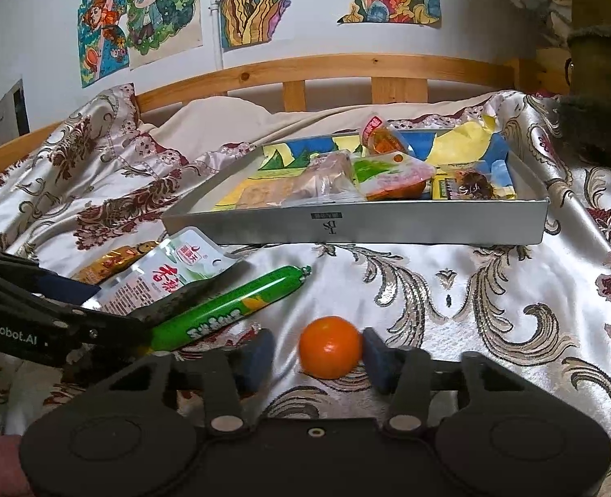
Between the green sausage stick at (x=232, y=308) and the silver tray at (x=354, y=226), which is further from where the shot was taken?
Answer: silver tray
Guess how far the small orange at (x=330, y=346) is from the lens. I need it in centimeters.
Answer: 12.6
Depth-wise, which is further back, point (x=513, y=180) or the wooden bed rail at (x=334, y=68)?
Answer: wooden bed rail at (x=334, y=68)
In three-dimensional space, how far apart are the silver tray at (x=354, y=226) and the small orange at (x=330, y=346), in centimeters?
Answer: 11.7
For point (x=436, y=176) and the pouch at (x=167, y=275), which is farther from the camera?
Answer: point (x=436, y=176)
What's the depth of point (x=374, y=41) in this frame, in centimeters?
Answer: 56.2
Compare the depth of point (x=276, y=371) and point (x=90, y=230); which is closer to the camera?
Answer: point (x=276, y=371)
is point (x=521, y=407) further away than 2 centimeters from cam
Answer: Yes
